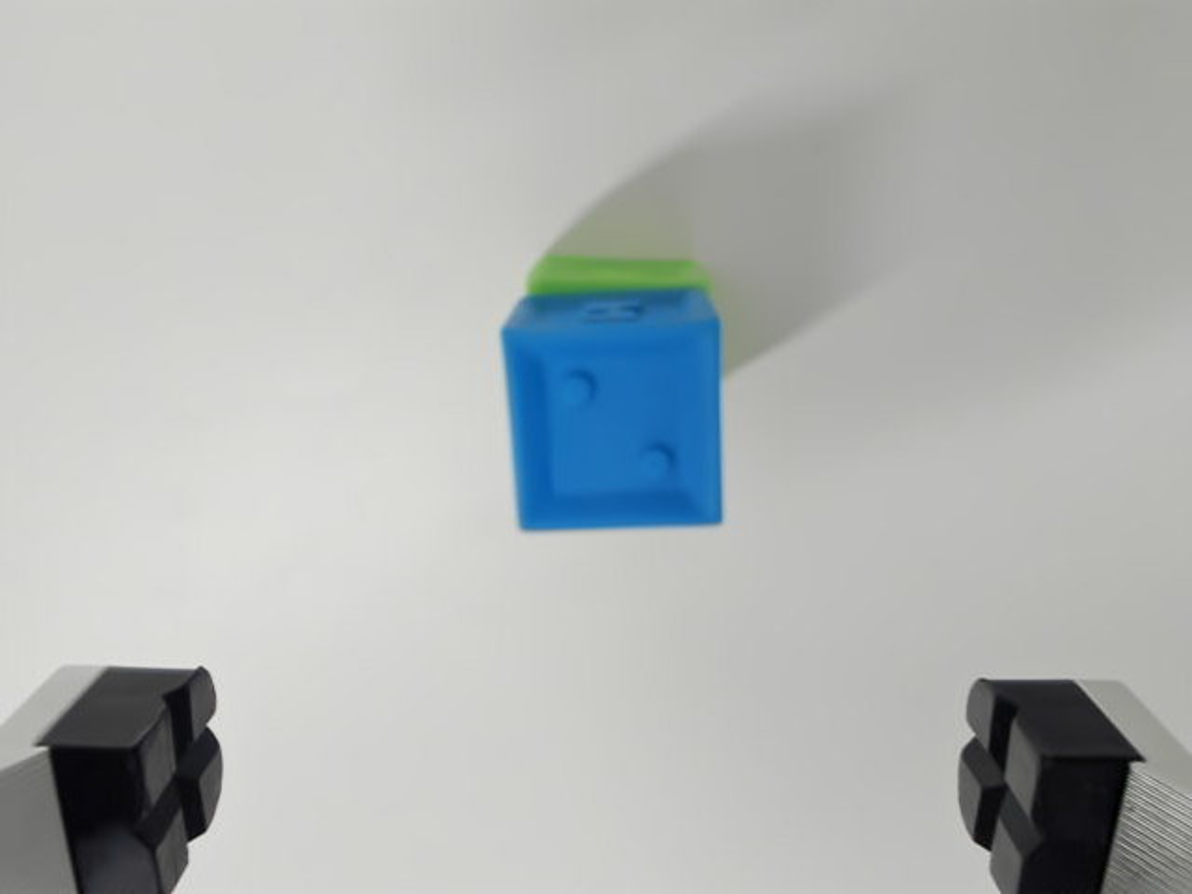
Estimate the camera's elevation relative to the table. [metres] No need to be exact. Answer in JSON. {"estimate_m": 0.33}
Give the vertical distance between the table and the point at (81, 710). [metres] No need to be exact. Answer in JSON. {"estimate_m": 0.24}
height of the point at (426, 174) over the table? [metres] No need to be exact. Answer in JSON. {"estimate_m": 0.00}
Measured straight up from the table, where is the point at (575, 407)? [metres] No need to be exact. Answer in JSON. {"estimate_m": 0.10}
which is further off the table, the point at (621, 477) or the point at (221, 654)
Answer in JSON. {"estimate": "point at (621, 477)"}
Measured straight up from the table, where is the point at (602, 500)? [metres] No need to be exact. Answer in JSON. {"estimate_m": 0.10}
